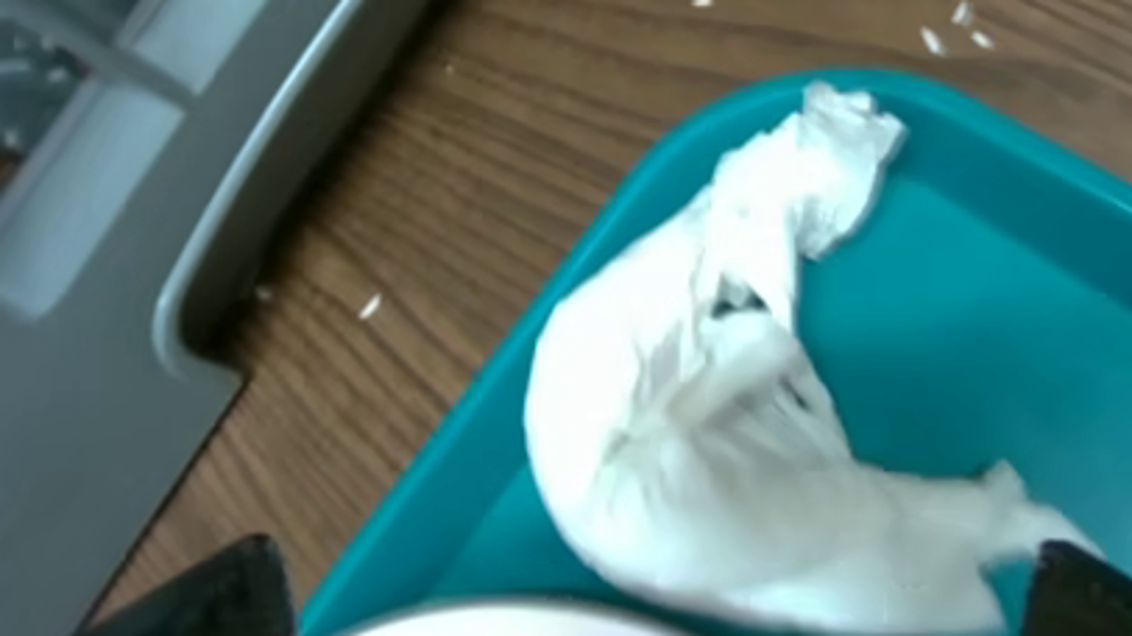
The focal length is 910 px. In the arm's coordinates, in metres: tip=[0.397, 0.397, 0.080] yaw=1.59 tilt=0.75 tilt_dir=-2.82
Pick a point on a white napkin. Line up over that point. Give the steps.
White napkin: pixel (712, 500)
Going straight down, the gripper lands at: (749, 562)
Error right in the image ≈ -0.006 m
Error up in the image ≈ 0.010 m
Image right, in the arm's axes = (cos(yaw), sin(yaw)) = (cos(1.59), sin(1.59)) = (-0.019, 1.000)
Image up, in the arm's axes = (-sin(yaw), cos(yaw)) = (-1.000, -0.019)
Move = error right × image right + error up × image up = -0.006 × (-0.019, 1.000) + 0.010 × (-1.000, -0.019) = (-0.010, -0.006) m
Target = tip + move = (0.397, 0.397) + (-0.010, -0.006) = (0.387, 0.391) m
Length of the move = √((-0.010)² + (-0.006)²) = 0.012 m
Lined up already (within 0.02 m)? 0.012 < 0.02, so yes
